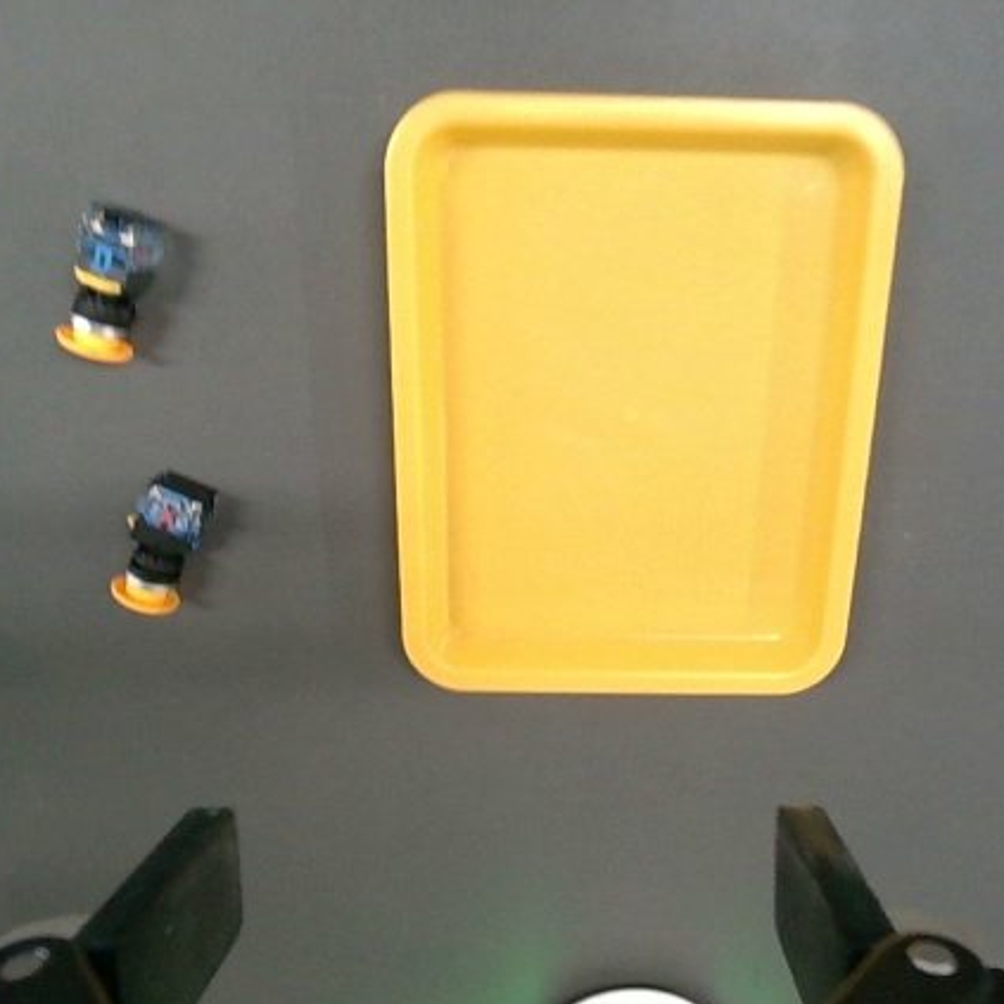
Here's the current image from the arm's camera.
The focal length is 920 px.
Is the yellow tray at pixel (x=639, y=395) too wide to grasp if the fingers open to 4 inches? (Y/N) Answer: Y
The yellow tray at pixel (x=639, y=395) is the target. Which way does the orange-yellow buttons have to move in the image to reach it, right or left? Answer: right
